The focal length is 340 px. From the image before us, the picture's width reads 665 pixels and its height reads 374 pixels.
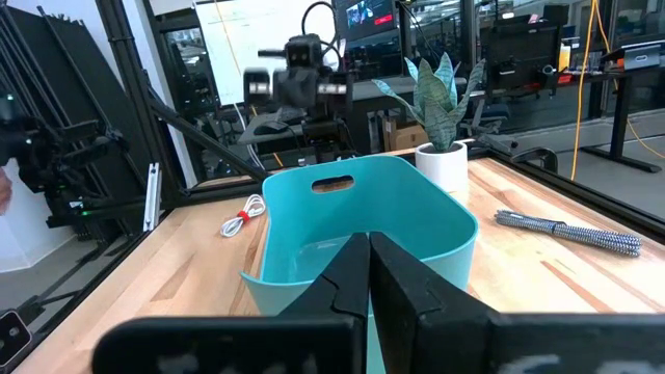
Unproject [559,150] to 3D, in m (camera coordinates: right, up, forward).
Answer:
(2.251, 0.382, 3.394)

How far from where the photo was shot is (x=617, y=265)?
1.203 feet

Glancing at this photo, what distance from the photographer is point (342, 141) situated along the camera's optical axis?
753 millimetres

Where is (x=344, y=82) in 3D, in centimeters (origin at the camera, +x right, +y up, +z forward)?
(1.0, 17.9, 57.2)

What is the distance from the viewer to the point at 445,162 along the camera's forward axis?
601 mm

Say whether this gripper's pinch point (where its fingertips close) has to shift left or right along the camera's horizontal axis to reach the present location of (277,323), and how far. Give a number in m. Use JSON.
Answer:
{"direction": "left", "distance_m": 0.017}

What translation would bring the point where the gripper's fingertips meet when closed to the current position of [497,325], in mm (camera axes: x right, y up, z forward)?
(6, 4, -74)

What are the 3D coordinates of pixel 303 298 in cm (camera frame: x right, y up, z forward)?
(-0.7, -2.1, 6.3)

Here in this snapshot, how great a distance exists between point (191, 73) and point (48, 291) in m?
2.302

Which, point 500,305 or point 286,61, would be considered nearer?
point 500,305

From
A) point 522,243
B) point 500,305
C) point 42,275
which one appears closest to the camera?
point 500,305

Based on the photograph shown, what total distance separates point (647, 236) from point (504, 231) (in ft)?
0.515

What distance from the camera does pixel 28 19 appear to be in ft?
7.380

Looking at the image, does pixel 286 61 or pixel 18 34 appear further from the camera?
pixel 18 34

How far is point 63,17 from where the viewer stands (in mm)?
2600

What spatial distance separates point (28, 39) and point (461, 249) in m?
3.102

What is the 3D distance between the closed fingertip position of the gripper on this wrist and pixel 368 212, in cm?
36.7

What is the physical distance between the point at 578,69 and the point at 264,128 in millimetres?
2458

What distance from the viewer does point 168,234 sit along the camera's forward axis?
0.623 metres

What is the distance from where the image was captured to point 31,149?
681 millimetres

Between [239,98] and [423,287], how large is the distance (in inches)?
127.00

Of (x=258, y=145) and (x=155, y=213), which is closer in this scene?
(x=155, y=213)

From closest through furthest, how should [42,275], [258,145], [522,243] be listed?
[522,243] → [258,145] → [42,275]

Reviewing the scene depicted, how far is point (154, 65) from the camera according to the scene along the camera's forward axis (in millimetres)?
3225

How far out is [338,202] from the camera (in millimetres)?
477

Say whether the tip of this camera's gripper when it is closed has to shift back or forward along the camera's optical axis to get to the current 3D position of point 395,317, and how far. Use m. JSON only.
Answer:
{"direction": "back", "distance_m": 0.037}

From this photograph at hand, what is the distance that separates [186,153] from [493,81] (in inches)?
115.26
